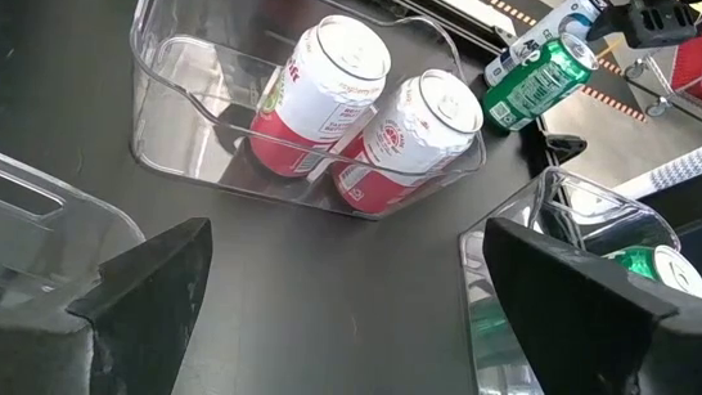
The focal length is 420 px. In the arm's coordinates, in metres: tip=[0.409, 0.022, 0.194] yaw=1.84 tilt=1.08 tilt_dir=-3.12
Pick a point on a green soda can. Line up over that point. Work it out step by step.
Green soda can: pixel (657, 264)
Going straight down, the gripper lands at: (190, 374)
Error right in the picture ≈ 0.295 m
Error up in the picture ≈ 0.075 m
Picture right, in the arm's axes = (cos(yaw), sin(yaw)) = (cos(1.84), sin(1.84)) = (-0.266, 0.964)
Picture up, in the arm's axes = (-sin(yaw), cos(yaw)) = (-0.964, -0.266)
Move = error right × picture right + error up × picture up = 0.295 × (-0.266, 0.964) + 0.075 × (-0.964, -0.266) = (-0.151, 0.264) m
Goal = tip + move = (0.409, 0.022) + (-0.151, 0.264) = (0.258, 0.286) m
Length of the move = √((-0.151)² + 0.264²) = 0.304 m
Lined up before moving (within 0.02 m)? 0.304 ≥ 0.02, so no
